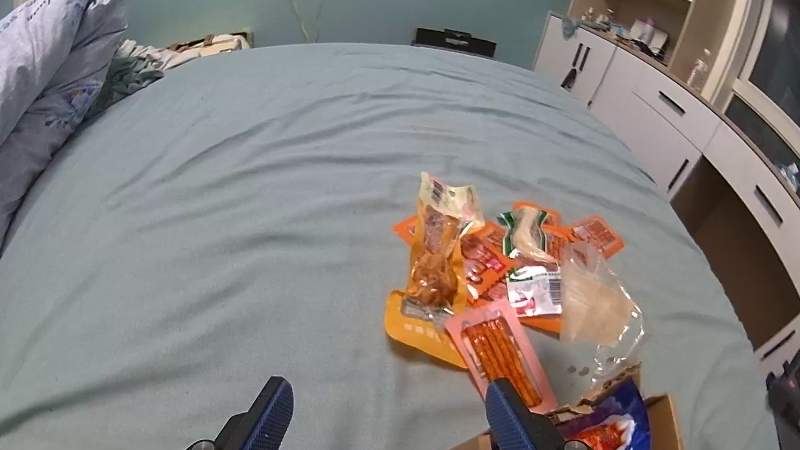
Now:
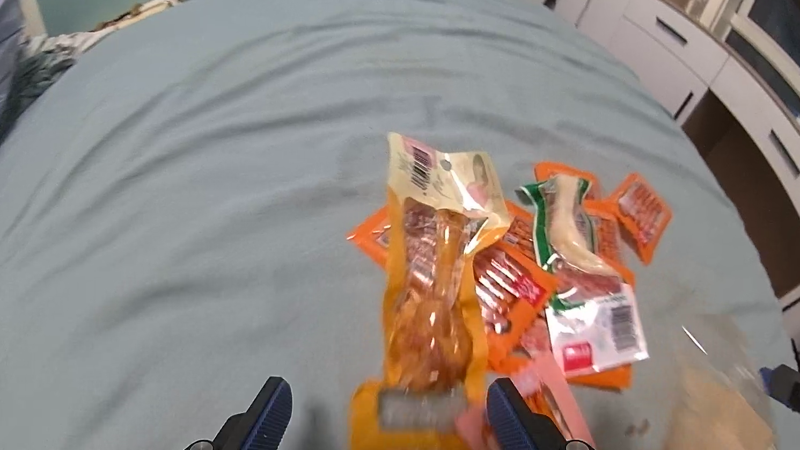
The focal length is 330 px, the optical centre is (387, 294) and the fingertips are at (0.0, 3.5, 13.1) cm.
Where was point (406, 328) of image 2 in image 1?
[421, 267]
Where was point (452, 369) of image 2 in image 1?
[444, 288]
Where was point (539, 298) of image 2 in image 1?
[501, 269]
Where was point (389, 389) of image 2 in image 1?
[408, 298]
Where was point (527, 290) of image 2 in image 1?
[494, 264]
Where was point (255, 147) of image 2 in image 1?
[337, 171]
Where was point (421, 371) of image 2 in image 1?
[427, 288]
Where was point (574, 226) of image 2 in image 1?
[530, 234]
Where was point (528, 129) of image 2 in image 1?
[514, 181]
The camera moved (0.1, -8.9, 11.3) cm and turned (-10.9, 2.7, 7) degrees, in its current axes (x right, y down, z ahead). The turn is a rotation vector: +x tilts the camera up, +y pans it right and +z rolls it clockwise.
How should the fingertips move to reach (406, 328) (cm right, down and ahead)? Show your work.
Match in image 1: (421, 267)
Lens distortion: small
Corrected for the turn = (421, 267) rotated by (10.9, -2.7, -7) degrees = (399, 199)
Disparity in y = 199 - 328 = -129 px
Pixels from centre = 199 - 294 = -95 px
Depth = (focal length * move down - pixels from centre * move ahead) / disparity = (330 * (-8.9) - (-95) * 11.3) / (-129) = (-2937 - (-1073.5)) / (-129) = -1863.5 / (-129) = 14.4 cm
Right of the camera = (x - centre x) * depth / focal length = (406 - 387) * 14.4 / 330 = 0.8 cm
Down from the camera = (y - centre y) * depth / focal length = (328 - 294) * 14.4 / 330 = 1.5 cm
Offset = (right, down, depth) - fingertips = (0.8, 1.5, 14.4) - (0.0, 3.5, 13.1) = (0.8, -2.0, 1.3) cm
Is that point where the fingertips would close? no
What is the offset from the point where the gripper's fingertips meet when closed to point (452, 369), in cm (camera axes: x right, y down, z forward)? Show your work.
Match in image 1: (444, 288)
Lens distortion: small
Corrected for the turn = (444, 288) rotated by (10.9, -2.7, -7) degrees = (424, 218)
Disparity in y = 218 - 369 = -151 px
Pixels from centre = 218 - 294 = -76 px
Depth = (focal length * move down - pixels from centre * move ahead) / disparity = (330 * (-8.9) - (-76) * 11.3) / (-151) = (-2937 - (-858.8)) / (-151) = -2078.2 / (-151) = 13.8 cm
Right of the camera = (x - centre x) * depth / focal length = (452 - 387) * 13.8 / 330 = 2.7 cm
Down from the camera = (y - centre y) * depth / focal length = (369 - 294) * 13.8 / 330 = 3.1 cm
Offset = (right, down, depth) - fingertips = (2.7, 3.1, 13.8) - (0.0, 3.5, 13.1) = (2.7, -0.4, 0.7) cm
Is that point where the fingertips would close? maybe
